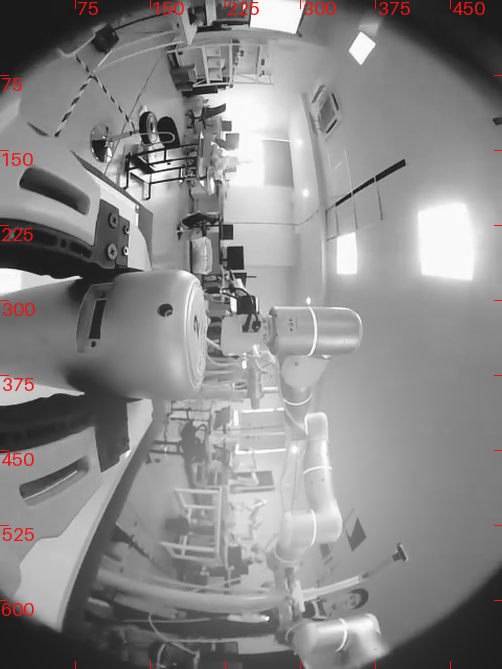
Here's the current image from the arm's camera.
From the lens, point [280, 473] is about 4.71 meters away.
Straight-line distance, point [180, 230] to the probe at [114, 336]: 4.10 meters.
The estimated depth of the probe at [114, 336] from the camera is 0.07 meters.
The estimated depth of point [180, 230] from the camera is 3.51 meters.
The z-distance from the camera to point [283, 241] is 4.32 meters.
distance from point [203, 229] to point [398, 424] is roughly 4.17 meters
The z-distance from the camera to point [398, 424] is 1.76 meters.
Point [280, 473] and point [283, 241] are 5.38 meters apart.
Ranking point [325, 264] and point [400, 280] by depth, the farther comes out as point [325, 264].
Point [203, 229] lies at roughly 3.64 meters from the camera.
